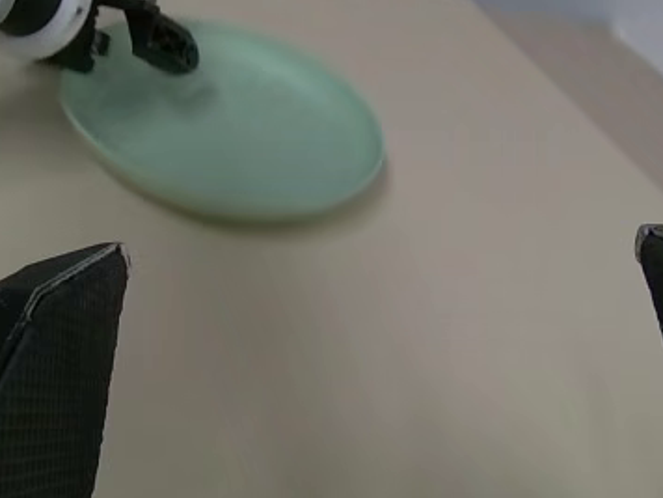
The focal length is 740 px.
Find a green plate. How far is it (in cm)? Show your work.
Pixel: (257, 137)
Edges: (74, 73), (376, 174)
Span in the image = sqrt((376 - 74)^2 + (174 - 73)^2) = 318 px
Physical span ≈ 18.8 cm
Distance from the camera = focal length * physical span / span in the image = 740 * 18.8 / 318 = 43.7 cm
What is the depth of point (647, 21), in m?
0.74
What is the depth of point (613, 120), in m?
0.66
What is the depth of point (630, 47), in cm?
76.5
